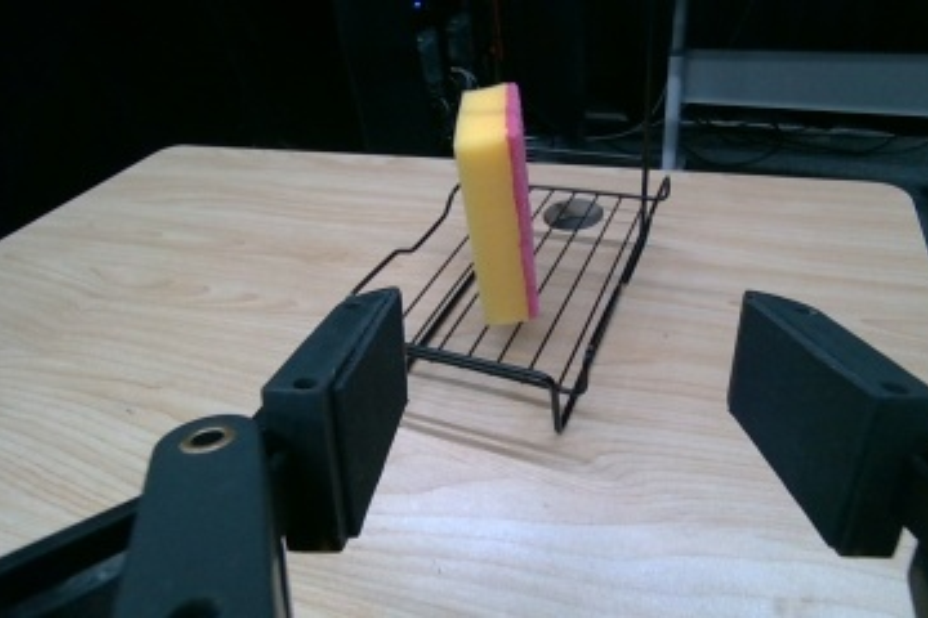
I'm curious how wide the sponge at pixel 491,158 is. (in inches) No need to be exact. 1
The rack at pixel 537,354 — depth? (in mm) 343
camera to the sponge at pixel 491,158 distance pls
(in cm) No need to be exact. 25
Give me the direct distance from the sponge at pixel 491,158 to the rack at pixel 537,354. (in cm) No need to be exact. 13
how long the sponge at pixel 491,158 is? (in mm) 125
